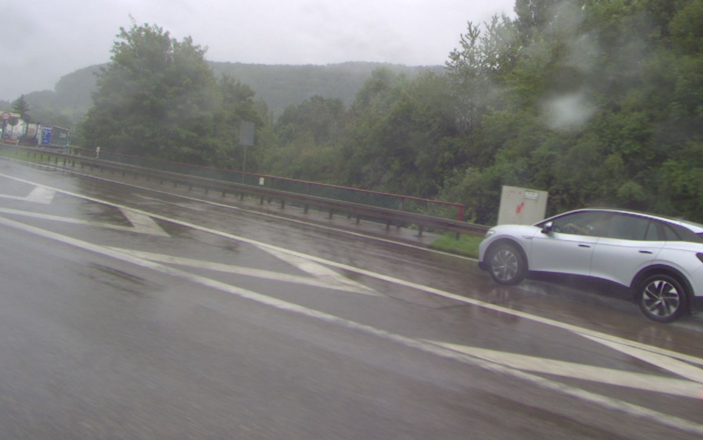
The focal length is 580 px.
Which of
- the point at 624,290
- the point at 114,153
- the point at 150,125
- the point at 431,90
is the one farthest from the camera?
the point at 431,90

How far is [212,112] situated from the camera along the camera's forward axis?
130 ft

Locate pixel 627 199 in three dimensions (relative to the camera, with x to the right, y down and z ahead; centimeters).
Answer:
(828, -56, 1657)

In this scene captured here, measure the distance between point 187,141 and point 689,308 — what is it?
3389 centimetres

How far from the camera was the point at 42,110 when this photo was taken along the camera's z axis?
50501 millimetres

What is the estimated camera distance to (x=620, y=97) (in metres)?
22.1

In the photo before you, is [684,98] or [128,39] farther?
[128,39]

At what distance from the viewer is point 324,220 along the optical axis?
19.8 meters

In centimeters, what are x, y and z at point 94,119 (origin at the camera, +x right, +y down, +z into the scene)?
(-1605, -618, 3911)

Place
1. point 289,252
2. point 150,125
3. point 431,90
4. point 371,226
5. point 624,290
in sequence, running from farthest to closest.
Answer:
point 431,90, point 150,125, point 371,226, point 289,252, point 624,290

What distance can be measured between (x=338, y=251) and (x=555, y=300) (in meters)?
4.67

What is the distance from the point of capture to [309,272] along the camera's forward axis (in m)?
9.42

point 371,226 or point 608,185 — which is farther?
point 371,226

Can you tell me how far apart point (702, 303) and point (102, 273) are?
323 inches

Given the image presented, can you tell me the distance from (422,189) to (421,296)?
49087mm

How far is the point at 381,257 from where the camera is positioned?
12.7 m

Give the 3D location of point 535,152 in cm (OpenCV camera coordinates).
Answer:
(655, -229, 1997)

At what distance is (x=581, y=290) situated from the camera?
9.25 meters

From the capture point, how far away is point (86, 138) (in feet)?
143

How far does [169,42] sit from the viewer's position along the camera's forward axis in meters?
38.7

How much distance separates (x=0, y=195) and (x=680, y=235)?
5287cm

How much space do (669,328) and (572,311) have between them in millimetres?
1432

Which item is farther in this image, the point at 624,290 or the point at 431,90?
the point at 431,90
